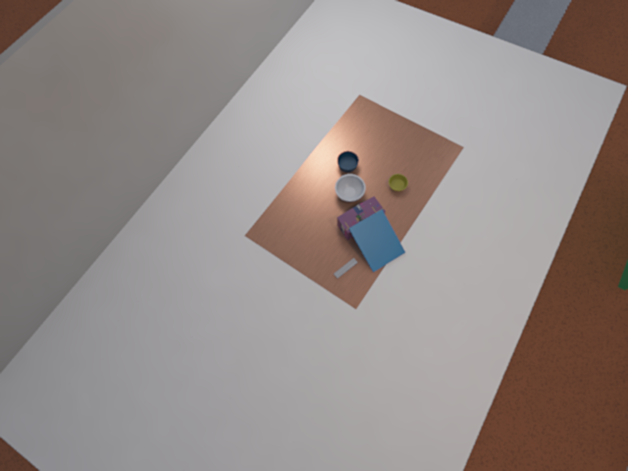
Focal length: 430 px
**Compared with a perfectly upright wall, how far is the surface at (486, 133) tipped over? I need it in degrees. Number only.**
90

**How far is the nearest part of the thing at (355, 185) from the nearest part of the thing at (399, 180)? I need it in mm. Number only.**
72

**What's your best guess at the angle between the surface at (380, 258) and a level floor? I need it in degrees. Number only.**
25

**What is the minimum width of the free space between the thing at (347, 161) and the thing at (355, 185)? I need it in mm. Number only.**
19

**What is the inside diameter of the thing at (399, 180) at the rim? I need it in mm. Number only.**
53

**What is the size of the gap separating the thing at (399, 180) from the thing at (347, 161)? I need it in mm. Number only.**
103

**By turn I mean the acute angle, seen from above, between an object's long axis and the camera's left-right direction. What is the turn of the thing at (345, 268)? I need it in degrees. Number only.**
38

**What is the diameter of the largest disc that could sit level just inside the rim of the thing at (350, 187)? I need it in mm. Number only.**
81

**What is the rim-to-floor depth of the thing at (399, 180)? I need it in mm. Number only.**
16

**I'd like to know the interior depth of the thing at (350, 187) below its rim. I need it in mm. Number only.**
27

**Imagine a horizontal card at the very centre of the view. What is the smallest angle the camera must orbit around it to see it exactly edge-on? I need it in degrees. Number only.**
67

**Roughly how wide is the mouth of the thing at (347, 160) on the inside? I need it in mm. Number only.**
64

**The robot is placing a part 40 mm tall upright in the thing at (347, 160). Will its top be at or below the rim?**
Nope

